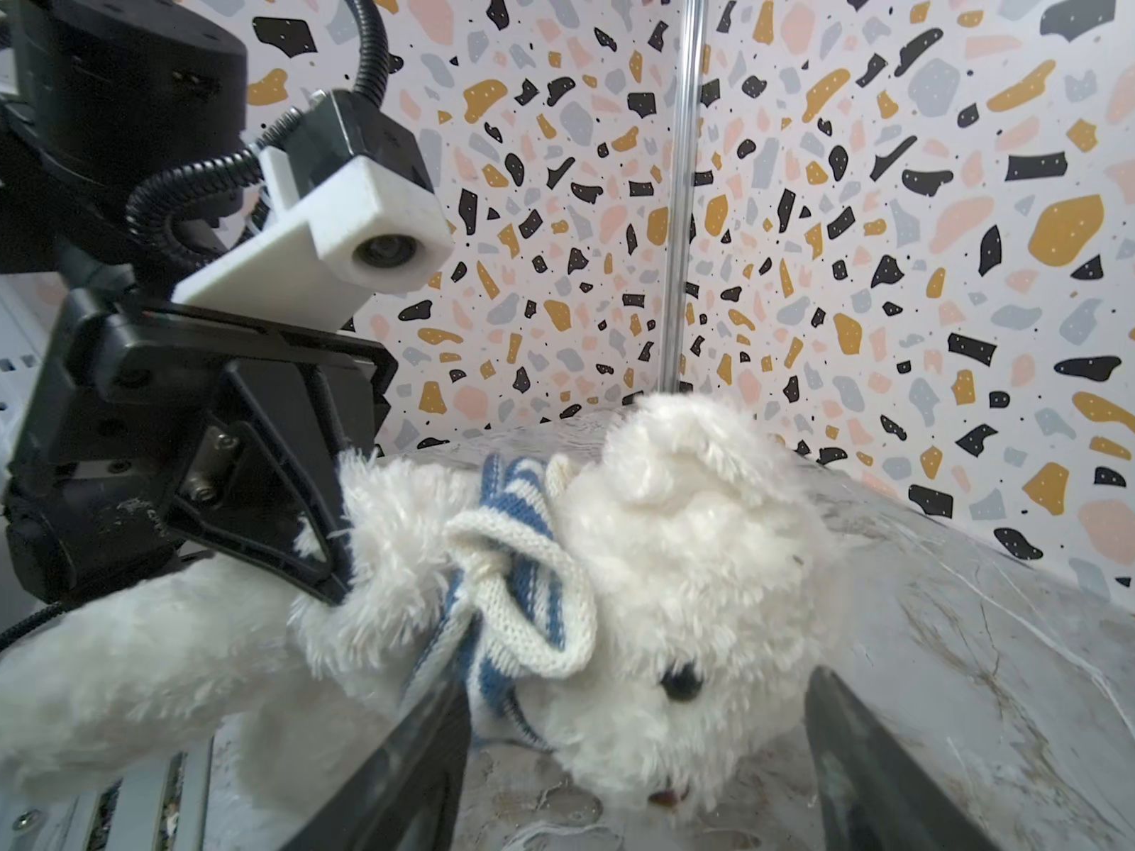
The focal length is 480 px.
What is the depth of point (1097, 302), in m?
0.489
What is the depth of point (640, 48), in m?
0.800
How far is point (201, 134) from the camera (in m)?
0.175
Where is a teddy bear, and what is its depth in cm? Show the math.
Position in the image: (628, 586)
Endpoints: (81, 607), (842, 603)
Size in pixels = √((842 − 81)² + (607 − 603)²) = 761 px
Actual size ≈ 24.2 cm
Distance = focal length × actual size ÷ size in pixels = 480 × 24.2 ÷ 761 = 15.3 cm
